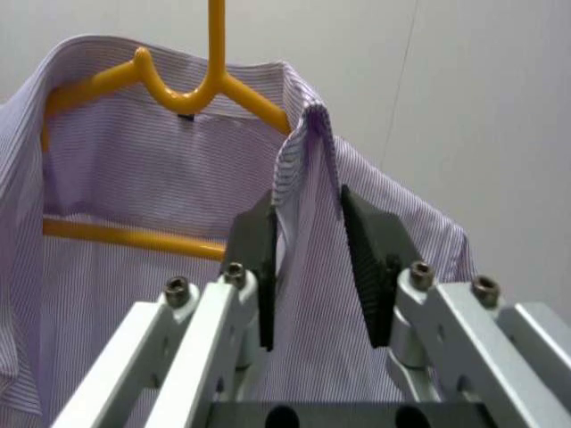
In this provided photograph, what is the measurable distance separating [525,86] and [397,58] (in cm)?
25.3

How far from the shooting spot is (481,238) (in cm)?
55.0

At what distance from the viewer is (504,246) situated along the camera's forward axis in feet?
1.747

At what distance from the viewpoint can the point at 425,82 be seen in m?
0.643

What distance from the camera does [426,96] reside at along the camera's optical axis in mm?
636

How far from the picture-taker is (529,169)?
538 millimetres

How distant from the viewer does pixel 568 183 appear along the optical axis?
20.16 inches

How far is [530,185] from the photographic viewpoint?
0.534 meters

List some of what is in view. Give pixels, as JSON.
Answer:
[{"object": "hanger", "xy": [213, 81]}, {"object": "shirt", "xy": [133, 178]}]

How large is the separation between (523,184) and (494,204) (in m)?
0.055

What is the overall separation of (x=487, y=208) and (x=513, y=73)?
0.708 ft

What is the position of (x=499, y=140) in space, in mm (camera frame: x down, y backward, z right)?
(-113, -567, 428)

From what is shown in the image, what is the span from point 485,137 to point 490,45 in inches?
5.91

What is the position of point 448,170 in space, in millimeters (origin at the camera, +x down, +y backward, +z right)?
(-70, -594, 341)

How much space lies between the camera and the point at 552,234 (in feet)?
1.669
